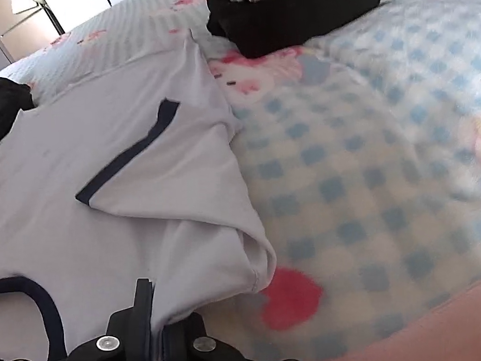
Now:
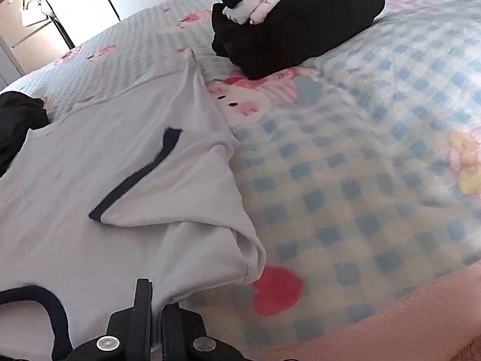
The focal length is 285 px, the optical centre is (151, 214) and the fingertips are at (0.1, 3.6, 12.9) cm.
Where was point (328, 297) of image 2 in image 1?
[353, 308]
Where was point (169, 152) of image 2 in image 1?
[166, 127]
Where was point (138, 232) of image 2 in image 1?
[131, 221]
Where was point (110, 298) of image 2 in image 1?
[104, 294]
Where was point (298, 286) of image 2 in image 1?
[316, 294]
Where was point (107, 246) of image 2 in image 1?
[98, 233]
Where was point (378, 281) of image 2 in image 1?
[409, 288]
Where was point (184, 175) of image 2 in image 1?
[181, 159]
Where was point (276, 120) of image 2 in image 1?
[281, 99]
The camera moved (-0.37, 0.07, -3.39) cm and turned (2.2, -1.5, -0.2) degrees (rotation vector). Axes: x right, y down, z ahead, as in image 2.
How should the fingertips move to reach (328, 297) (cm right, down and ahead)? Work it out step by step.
Match in image 1: (353, 308)
Lens distortion: too large to triangulate
Depth ≈ 13.2 cm
Right of the camera ≈ 9.9 cm
Down from the camera ≈ 4.7 cm
Offset = (right, down, depth) - fingertips = (9.9, 4.7, 13.2) - (0.1, 3.6, 12.9) = (9.8, 1.1, 0.3) cm
Is that point where the fingertips would close? no
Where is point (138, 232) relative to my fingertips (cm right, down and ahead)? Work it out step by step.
Match in image 1: (131, 221)
Lens distortion: too large to triangulate
Depth ≈ 20.2 cm
Right of the camera = (x - centre x) * depth / focal length = (138 - 151) * 20.2 / 285 = -0.9 cm
Down from the camera = (y - centre y) * depth / focal length = (232 - 214) * 20.2 / 285 = 1.3 cm
Offset = (right, down, depth) - fingertips = (-0.9, 1.3, 20.2) - (0.1, 3.6, 12.9) = (-1.0, -2.3, 7.3) cm
Is that point where the fingertips would close? no
